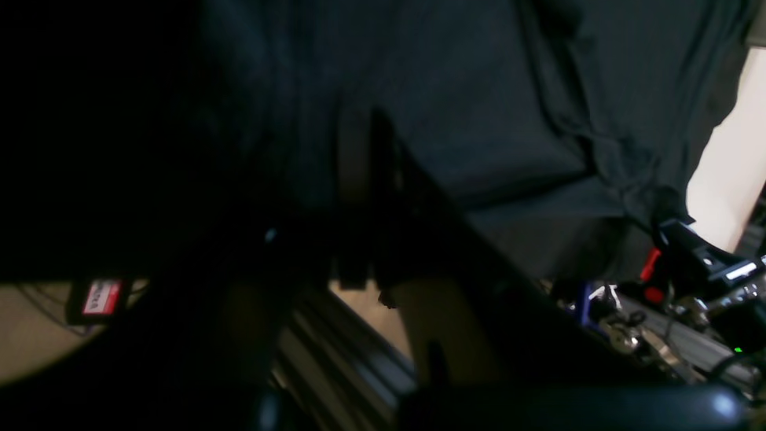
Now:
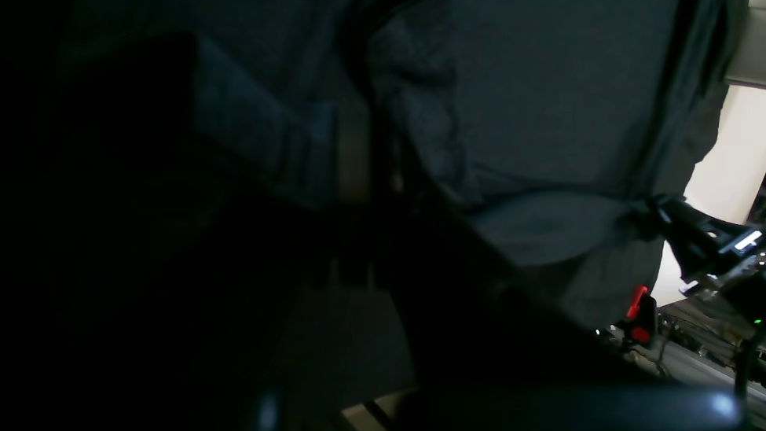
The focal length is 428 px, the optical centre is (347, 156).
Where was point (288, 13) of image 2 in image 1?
out of view
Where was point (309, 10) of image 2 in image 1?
out of view
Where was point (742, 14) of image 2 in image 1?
out of view
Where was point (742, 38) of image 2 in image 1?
[761, 2]
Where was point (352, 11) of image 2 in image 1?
out of view
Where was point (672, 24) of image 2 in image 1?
out of view
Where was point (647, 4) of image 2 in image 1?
out of view
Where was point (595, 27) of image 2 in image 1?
out of view
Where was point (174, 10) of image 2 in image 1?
out of view
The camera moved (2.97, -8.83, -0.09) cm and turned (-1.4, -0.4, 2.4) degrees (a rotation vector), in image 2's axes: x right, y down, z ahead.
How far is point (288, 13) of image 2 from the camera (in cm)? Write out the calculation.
Same point in image 1: out of view, so can't triangulate
Estimated depth ≈ 15.6 cm
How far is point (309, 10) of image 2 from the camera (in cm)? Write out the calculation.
Same point in image 1: out of view, so can't triangulate
Estimated depth ≈ 16.2 cm
